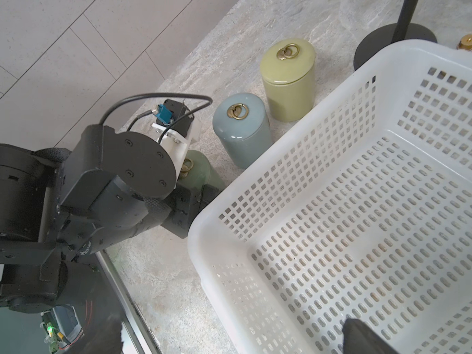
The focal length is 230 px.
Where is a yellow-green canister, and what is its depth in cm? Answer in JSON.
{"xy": [287, 61], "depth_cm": 32.5}
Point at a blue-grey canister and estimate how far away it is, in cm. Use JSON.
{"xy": [241, 127], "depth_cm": 31.7}
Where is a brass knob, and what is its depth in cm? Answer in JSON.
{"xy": [470, 39], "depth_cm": 30.4}
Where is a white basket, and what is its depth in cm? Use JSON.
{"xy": [394, 220], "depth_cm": 29.7}
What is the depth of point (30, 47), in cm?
45.5
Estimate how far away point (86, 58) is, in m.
0.518
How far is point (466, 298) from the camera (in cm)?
24.9
